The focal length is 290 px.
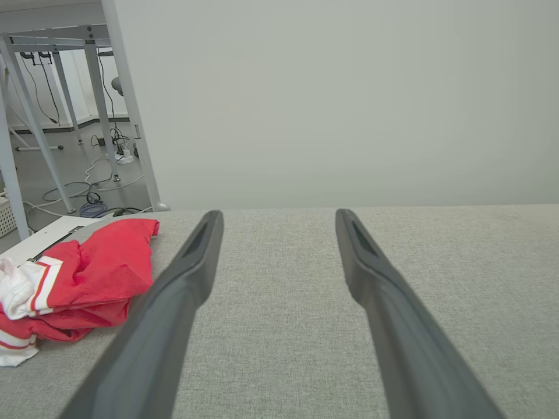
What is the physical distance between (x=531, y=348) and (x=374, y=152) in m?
0.487

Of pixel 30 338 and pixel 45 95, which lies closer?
pixel 30 338

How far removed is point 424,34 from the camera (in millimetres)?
534

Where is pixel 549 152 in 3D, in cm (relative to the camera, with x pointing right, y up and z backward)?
(61.6, 13.1, -64.5)

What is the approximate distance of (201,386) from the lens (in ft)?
0.727

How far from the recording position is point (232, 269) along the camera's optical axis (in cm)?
33.3

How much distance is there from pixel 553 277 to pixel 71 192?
177.5 centimetres

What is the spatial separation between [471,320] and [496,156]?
551 millimetres

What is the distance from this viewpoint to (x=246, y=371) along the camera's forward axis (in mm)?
231

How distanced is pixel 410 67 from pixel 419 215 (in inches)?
12.42

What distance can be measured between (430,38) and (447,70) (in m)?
0.073

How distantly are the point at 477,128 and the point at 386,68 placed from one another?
9.76 inches

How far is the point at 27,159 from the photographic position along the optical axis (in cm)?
189.5

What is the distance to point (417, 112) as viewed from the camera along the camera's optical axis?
0.609 m

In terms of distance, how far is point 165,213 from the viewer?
0.493 metres

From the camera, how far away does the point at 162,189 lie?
735 millimetres

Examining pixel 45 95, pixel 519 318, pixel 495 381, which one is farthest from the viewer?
pixel 45 95

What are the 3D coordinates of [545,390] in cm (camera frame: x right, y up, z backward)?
(20.2, -13.8, -21.4)

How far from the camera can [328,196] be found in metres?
0.722

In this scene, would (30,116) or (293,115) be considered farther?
(30,116)

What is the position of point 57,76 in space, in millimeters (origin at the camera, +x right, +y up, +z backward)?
(-1746, 1048, -2075)

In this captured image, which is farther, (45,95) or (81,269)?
(45,95)

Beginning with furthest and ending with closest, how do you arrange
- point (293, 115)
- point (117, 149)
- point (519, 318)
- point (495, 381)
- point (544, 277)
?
point (117, 149)
point (293, 115)
point (544, 277)
point (519, 318)
point (495, 381)
